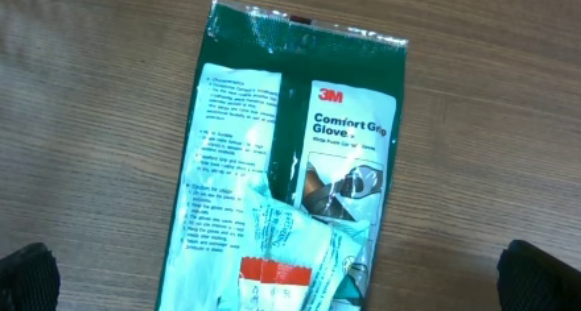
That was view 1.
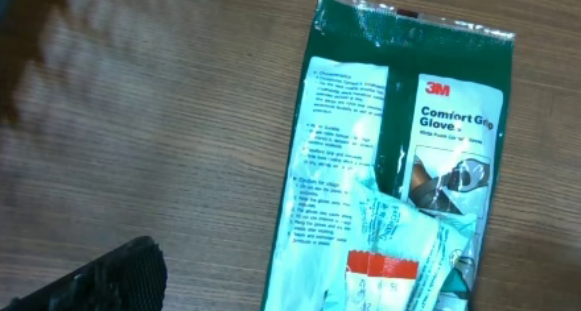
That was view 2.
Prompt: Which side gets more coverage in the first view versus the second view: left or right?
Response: right

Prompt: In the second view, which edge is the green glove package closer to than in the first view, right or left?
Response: right

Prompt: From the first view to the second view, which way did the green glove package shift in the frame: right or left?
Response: right

